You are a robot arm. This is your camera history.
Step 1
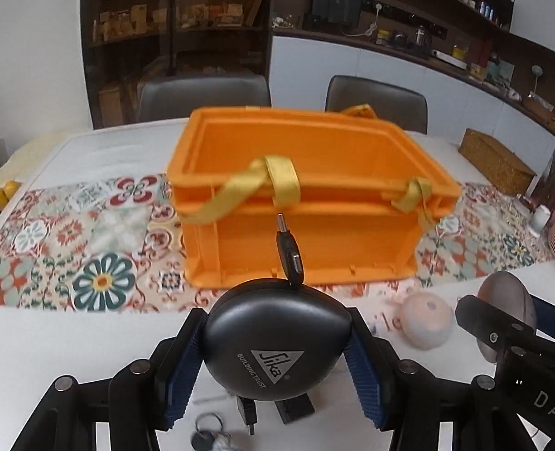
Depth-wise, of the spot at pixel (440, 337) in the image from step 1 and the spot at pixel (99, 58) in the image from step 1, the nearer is the spot at pixel (440, 337) in the image from step 1.
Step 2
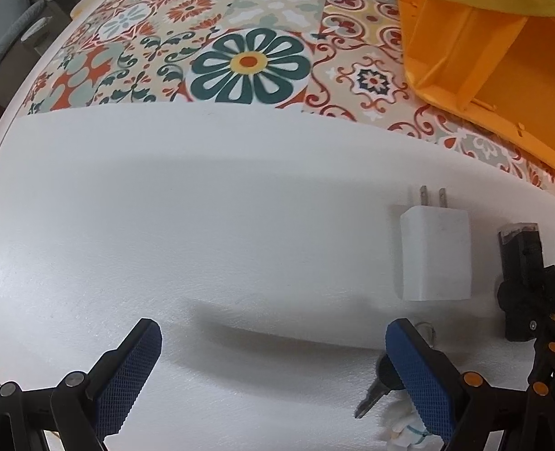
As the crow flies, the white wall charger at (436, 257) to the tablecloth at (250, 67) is 6.8 inches.
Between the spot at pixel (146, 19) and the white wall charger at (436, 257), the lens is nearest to the white wall charger at (436, 257).
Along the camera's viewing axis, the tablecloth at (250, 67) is 7.1 inches out.
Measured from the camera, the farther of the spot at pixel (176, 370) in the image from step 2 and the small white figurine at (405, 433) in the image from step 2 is the spot at pixel (176, 370) in the image from step 2.
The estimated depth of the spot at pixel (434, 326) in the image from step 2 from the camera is 5.0 inches.
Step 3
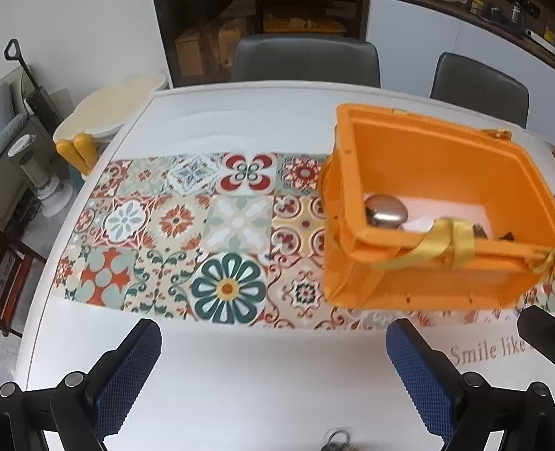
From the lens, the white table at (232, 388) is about 9.9 inches away.
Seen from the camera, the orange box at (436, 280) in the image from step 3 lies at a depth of 10.0 inches.
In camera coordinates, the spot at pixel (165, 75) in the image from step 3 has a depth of 52.0 inches.
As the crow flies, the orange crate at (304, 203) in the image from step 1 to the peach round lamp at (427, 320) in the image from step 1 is 7.3 inches.
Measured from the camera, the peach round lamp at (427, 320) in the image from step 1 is 10.2 inches away.
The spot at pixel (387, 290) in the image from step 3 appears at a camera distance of 11.2 inches.
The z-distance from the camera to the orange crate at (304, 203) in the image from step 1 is 9.5 inches.
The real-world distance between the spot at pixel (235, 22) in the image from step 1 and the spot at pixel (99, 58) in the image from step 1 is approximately 25.7 inches.
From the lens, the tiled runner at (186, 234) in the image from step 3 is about 14.5 inches away.
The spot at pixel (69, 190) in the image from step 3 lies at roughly 56.8 inches from the camera.
